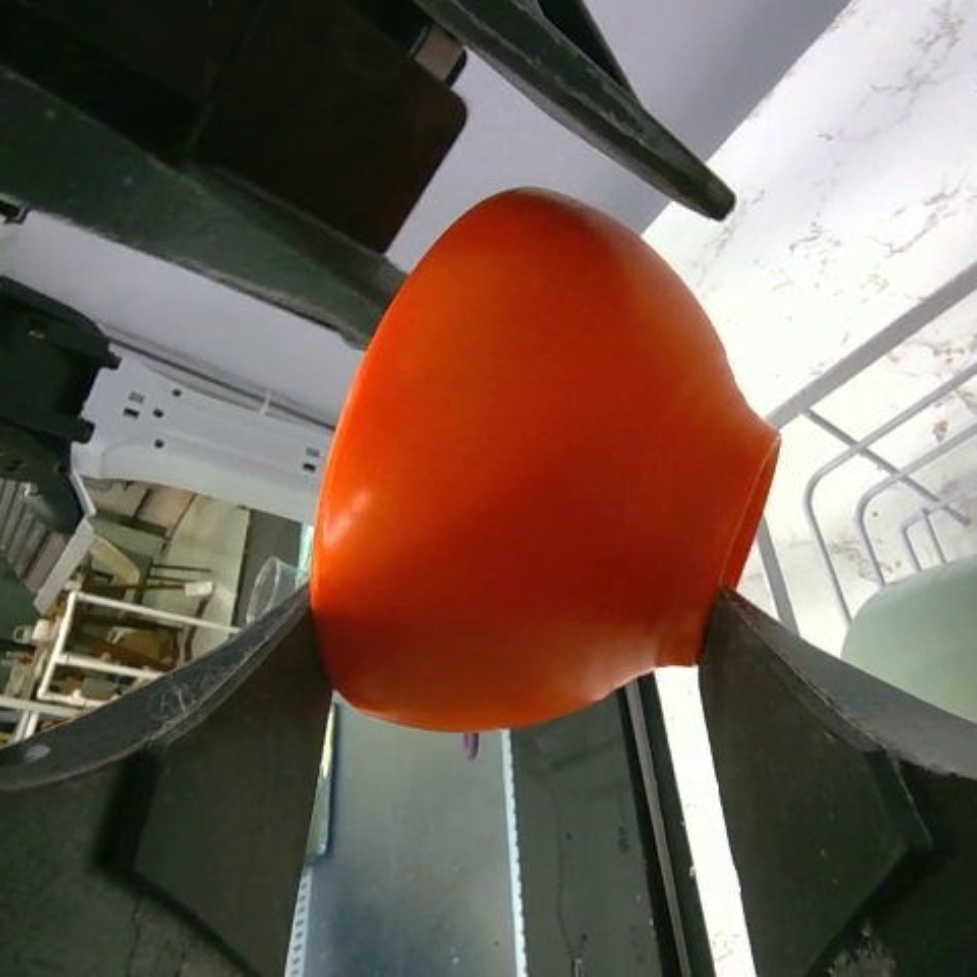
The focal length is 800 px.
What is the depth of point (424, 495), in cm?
11.8
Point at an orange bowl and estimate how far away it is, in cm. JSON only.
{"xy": [552, 467], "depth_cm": 12.1}
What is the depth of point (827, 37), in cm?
56.3
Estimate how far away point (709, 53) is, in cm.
63.9
